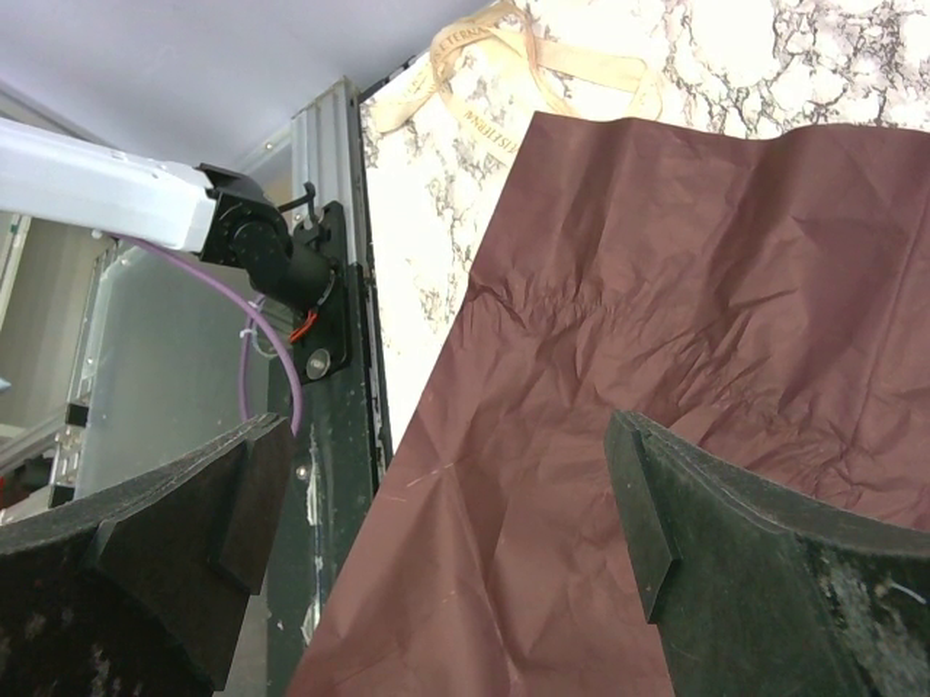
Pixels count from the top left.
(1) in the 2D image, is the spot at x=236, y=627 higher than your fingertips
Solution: No.
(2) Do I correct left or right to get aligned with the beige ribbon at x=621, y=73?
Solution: Pretty sure it's right.
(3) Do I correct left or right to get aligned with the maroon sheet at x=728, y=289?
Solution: Pretty sure it's right.
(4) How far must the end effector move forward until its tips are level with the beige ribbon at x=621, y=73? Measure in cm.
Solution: Around 38.2 centimetres to go.
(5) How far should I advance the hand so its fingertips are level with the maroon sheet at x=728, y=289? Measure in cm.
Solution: Around 17.0 centimetres forward.
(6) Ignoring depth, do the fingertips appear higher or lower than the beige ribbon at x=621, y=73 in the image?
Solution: In the image, the fingertips appear lower than the beige ribbon at x=621, y=73.
